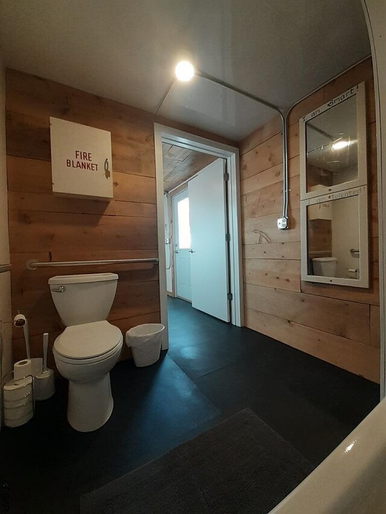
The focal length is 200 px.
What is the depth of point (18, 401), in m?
1.124
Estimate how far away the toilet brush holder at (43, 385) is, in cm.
132.8
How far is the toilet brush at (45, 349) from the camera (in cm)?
136.6
